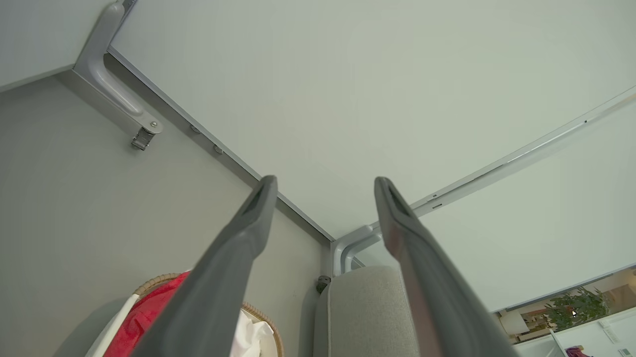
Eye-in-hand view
Operator: From the viewpoint of this shot, is the surface at (563, 196) under 50cm away? Reply YES or NO.
Robot: NO
Operator: At what distance from the camera does the surface at (546, 20) appear? Roughly is fine.
Robot: 50cm
Operator: So how far is the surface at (541, 271) from the surface at (563, 196)? Roughly is fine.
Robot: 50cm
Operator: Say the depth of the surface at (541, 271). Roughly is fine.
Robot: 108cm
Operator: How much further away from here is the surface at (468, 274) than the surface at (86, 180)? Roughly is fine.
Robot: 61cm
